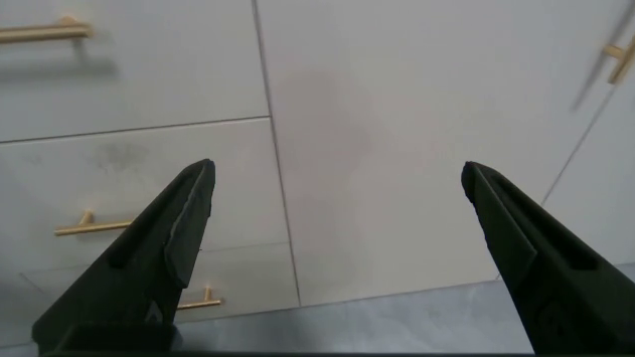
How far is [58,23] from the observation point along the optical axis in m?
0.268

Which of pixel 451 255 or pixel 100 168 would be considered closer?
pixel 100 168

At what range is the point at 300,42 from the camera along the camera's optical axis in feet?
1.005

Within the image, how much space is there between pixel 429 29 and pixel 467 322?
67.9 cm

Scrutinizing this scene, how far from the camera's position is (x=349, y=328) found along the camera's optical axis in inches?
29.30

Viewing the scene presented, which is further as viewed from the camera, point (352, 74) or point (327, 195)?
point (327, 195)

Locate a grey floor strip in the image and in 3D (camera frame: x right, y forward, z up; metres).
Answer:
(399, 325), at (0.185, 0.744, -0.332)

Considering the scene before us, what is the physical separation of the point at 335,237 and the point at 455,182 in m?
0.204

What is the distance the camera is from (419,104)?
0.373 metres

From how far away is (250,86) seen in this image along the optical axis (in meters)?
0.330

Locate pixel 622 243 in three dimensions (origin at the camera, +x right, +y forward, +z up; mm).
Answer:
(659, 708, -142)

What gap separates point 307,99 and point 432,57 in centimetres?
13.4

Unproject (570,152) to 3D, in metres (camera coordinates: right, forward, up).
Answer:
(0.361, 0.467, 0.037)

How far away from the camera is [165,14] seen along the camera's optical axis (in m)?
0.273

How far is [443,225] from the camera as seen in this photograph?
0.561m

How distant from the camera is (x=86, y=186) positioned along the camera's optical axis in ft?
1.293

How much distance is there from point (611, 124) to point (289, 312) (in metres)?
0.687

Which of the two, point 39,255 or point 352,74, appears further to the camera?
point 39,255
